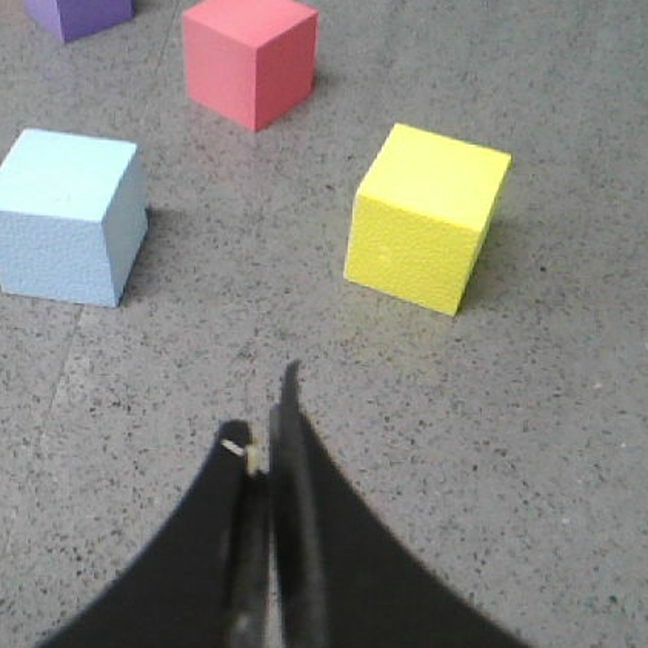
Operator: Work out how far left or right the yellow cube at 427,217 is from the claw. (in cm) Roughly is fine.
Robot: right 7
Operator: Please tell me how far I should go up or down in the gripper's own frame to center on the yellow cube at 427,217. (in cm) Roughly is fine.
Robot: down 3
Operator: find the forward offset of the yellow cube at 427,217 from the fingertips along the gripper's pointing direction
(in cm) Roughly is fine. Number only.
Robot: 23
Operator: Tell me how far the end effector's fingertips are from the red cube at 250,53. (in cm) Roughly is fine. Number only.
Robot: 37
